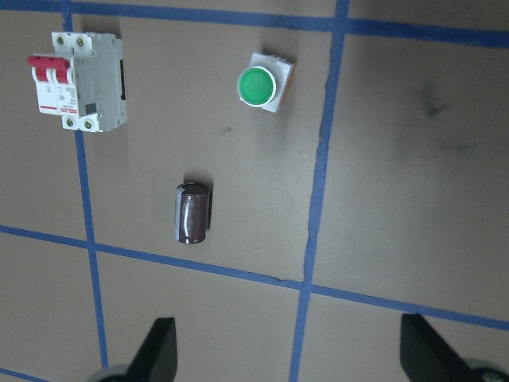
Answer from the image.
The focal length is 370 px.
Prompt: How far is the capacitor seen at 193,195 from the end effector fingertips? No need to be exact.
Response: 19 cm

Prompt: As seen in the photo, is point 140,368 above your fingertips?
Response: no

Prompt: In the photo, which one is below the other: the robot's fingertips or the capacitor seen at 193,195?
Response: the robot's fingertips

